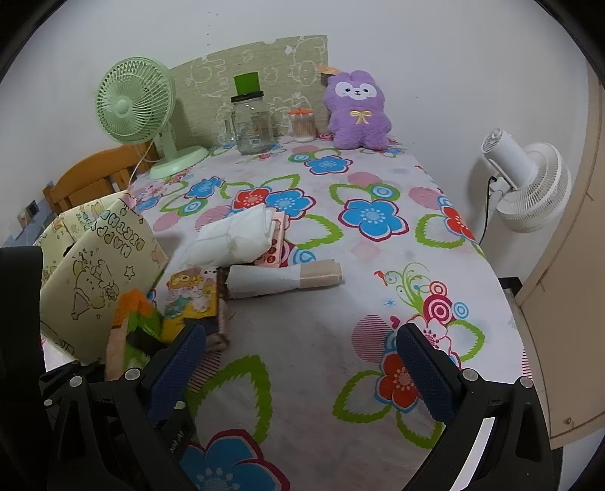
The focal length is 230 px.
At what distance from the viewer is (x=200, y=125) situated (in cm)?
54.5

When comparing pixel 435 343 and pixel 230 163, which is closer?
pixel 435 343

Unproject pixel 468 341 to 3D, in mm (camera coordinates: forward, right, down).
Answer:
(136, 128, 63)

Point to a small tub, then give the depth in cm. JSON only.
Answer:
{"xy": [302, 124], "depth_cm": 46.7}

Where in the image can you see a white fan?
(529,185)

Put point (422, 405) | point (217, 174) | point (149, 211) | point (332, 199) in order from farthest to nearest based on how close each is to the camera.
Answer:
point (217, 174) → point (149, 211) → point (332, 199) → point (422, 405)

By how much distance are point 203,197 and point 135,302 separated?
9.99 inches

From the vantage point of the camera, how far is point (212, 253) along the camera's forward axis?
195mm

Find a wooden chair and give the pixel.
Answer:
(90,181)

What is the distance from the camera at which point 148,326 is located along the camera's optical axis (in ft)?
0.426

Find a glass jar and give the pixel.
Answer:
(251,121)

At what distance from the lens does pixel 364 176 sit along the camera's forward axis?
33.3 cm

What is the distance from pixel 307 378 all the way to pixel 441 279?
0.143m

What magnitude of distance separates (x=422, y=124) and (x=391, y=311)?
0.577 m

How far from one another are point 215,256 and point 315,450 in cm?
16.9

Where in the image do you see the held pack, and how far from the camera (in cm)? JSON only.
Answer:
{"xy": [128, 325], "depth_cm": 11.4}

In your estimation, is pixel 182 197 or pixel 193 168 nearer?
pixel 182 197

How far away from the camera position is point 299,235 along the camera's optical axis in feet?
0.800

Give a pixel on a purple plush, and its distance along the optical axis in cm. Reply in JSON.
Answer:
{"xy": [357, 109], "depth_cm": 39.2}

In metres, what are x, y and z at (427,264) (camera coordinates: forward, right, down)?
(0.196, 0.119, 0.005)

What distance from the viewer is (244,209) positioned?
29.6 cm

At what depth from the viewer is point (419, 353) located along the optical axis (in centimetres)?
8.3

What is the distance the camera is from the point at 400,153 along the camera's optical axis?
41.0cm
